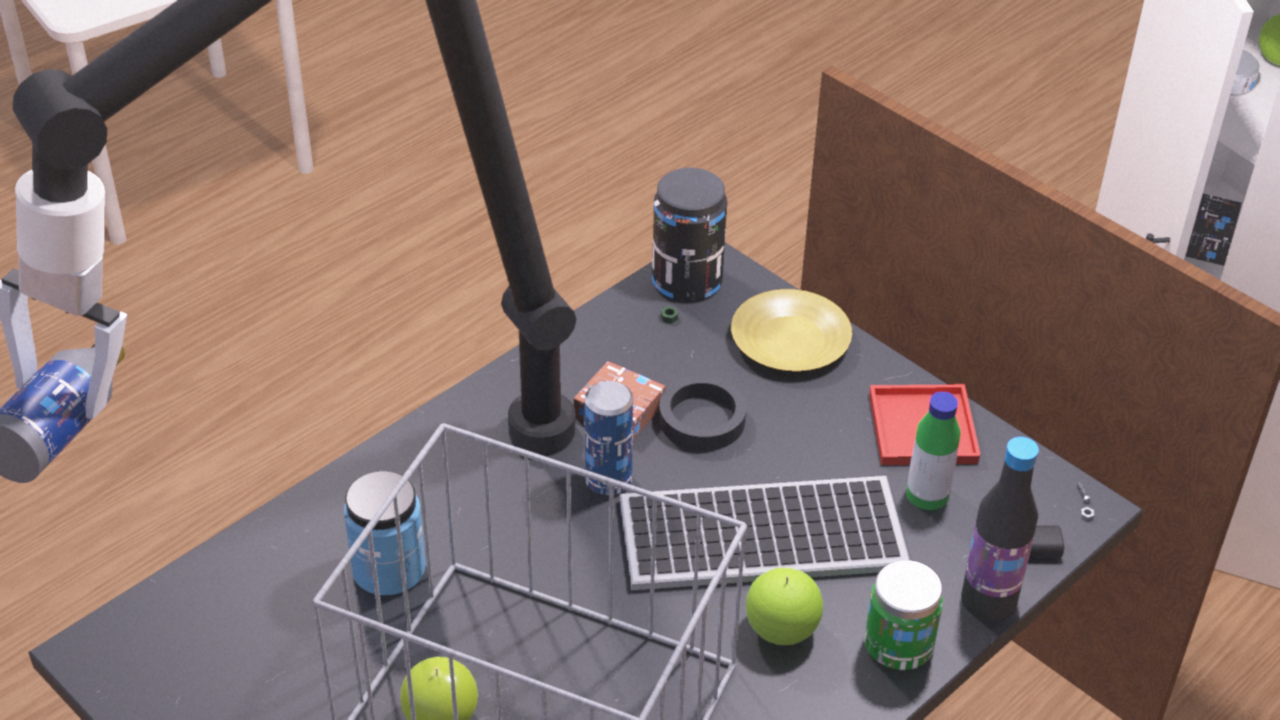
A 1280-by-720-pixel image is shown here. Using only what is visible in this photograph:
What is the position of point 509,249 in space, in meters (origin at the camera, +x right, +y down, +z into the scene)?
(-0.135, -0.114, 1.939)

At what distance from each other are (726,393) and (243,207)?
1577mm

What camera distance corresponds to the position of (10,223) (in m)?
3.447

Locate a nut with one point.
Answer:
[669,315]

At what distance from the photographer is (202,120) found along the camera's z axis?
145.16 inches

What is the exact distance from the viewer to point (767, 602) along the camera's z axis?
1.908 metres

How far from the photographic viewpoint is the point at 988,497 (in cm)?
189.3

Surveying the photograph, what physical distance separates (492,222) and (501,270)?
145.5 centimetres

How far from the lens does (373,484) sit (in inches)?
76.62

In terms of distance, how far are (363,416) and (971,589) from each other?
139.6cm

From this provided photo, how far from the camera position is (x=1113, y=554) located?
8.267 feet

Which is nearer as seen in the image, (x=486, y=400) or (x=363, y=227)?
(x=486, y=400)

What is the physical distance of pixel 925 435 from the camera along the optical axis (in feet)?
6.646

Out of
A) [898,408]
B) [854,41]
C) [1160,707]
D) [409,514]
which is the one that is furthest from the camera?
[854,41]

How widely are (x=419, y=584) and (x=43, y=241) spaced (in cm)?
59.6

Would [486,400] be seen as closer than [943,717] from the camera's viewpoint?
Yes

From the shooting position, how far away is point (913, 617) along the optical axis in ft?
6.133

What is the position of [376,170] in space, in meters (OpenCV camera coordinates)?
(-0.502, -0.361, 3.579)
